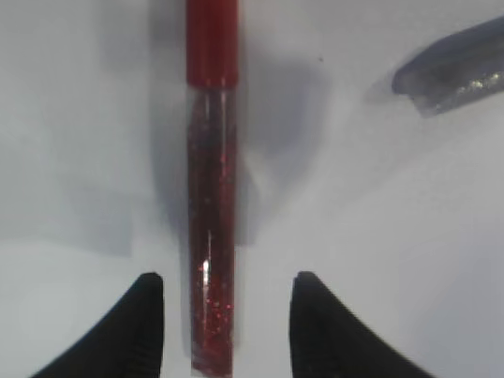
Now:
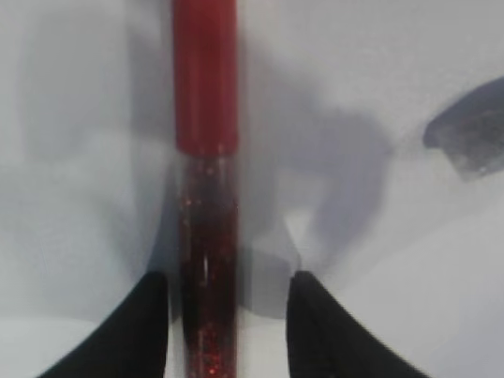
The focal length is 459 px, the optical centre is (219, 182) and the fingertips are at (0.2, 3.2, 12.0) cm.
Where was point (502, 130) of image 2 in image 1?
[454, 74]
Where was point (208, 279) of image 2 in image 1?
[212, 197]
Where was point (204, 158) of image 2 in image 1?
[210, 91]
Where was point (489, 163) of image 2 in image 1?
[443, 101]
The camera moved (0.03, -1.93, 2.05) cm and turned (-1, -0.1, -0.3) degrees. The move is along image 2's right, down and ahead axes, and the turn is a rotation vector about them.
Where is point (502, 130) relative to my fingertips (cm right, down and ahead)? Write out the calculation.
Match in image 1: (454, 74)
Lens distortion: small
Corrected for the turn = (454, 74) rotated by (1, 0.1, 0.3) degrees = (457, 67)
Shift in y = 67 − 130 = -63 px
Pixels from centre = 67 − 182 = -115 px
Depth = (focal length × move down − pixels from centre × move ahead) ÷ shift = (459 × (-1.93) − (-115) × 2.05) ÷ (-63) = (-885.87 − (-235.75)) ÷ (-63) = -650.12 ÷ (-63) = 10.3 cm
Right of the camera = (x − centre x) × depth ÷ focal length = (502 − 219) × 10.3 ÷ 459 = 6.4 cm
Down from the camera = (y − centre y) × depth ÷ focal length = (130 − 182) × 10.3 ÷ 459 = -1.2 cm
Offset = (right, down, depth) − fingertips = (6.4, -1.2, 10.3) − (0.2, 3.2, 12.0) = (6.2, -4.4, -1.7) cm
Is that point where the fingertips would close? no
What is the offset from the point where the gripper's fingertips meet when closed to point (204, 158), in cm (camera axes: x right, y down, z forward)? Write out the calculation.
Match in image 1: (210, 91)
Lens distortion: small
Corrected for the turn = (210, 91) rotated by (1, 0.1, 0.3) degrees = (211, 83)
Shift in y = 83 − 158 = -75 px
Pixels from centre = 83 − 182 = -99 px
Depth = (focal length × move down − pixels from centre × move ahead) ÷ shift = (459 × (-1.93) − (-99) × 2.05) ÷ (-75) = (-885.87 − (-202.95)) ÷ (-75) = -682.92 ÷ (-75) = 9.1 cm
Right of the camera = (x − centre x) × depth ÷ focal length = (204 − 219) × 9.1 ÷ 459 = -0.3 cm
Down from the camera = (y − centre y) × depth ÷ focal length = (158 − 182) × 9.1 ÷ 459 = -0.5 cm
Offset = (right, down, depth) − fingertips = (-0.3, -0.5, 9.1) − (0.2, 3.2, 12.0) = (-0.5, -3.7, -2.9) cm
Is that point where the fingertips would close? no
